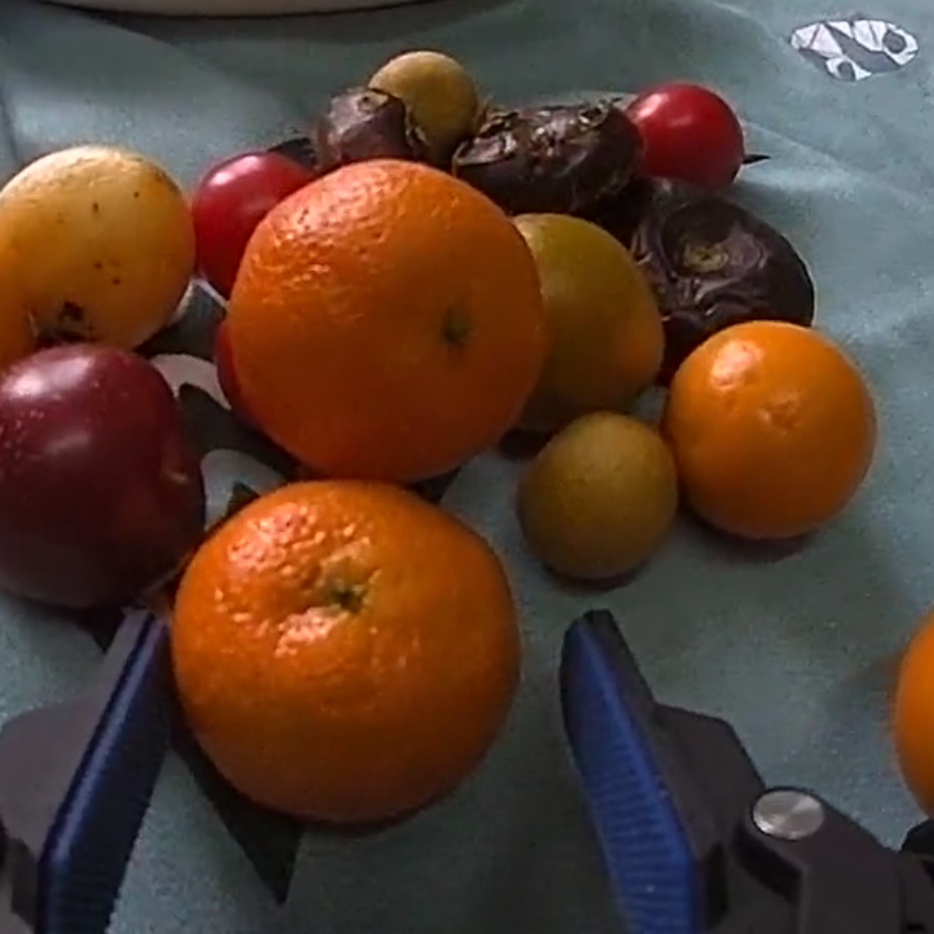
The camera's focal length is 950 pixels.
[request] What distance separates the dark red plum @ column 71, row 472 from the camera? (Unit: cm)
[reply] about 12.3 cm
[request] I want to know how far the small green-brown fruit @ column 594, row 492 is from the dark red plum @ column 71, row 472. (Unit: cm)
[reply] about 7.7 cm
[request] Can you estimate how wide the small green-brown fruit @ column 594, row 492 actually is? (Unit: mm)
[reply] about 28 mm
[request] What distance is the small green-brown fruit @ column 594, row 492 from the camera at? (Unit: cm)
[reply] about 14.2 cm
